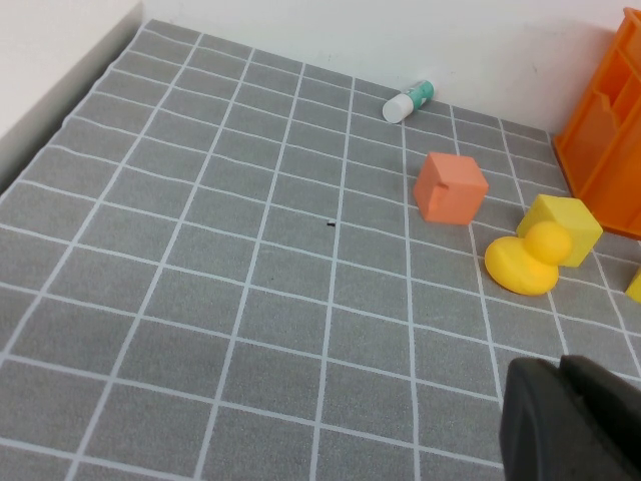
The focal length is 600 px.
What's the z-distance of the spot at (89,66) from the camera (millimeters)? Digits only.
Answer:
507
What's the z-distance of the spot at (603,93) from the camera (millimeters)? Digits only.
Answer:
530
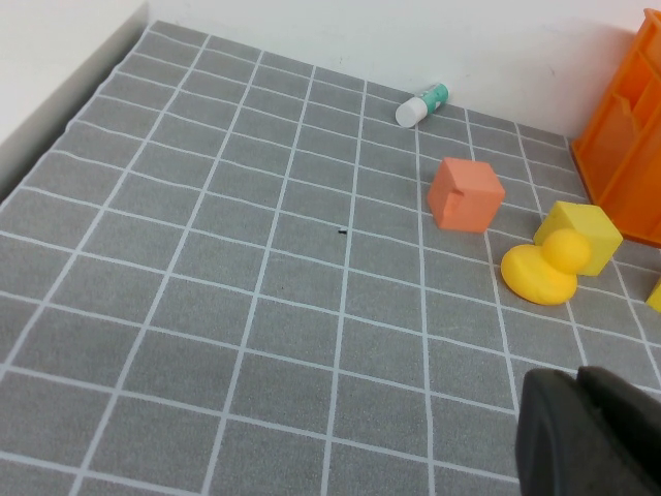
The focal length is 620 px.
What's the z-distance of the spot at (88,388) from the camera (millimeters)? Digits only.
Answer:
287
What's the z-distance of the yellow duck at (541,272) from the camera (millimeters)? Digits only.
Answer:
400
